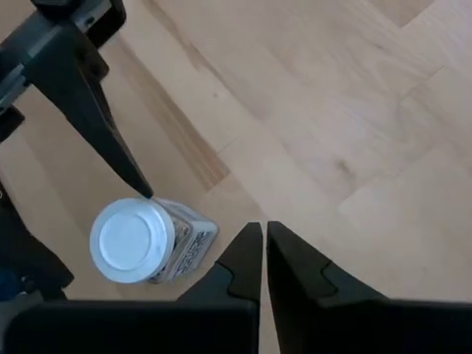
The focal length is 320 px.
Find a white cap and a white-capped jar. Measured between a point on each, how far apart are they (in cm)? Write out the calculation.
White cap: pixel (133, 234), depth ≈ 16.7 cm
White-capped jar: pixel (152, 236), depth ≈ 16.5 cm
Gap in the image plane ≈ 1.1 cm
Depth gap = 16.7 - 16.5 = 0.2 cm
Total distance = √(gap in the image plane² + depth gap²) = √(1.1² + 0.2²) = 1.1 cm
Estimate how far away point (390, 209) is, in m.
0.244
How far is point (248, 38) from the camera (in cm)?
28.9
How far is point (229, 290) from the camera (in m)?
0.061
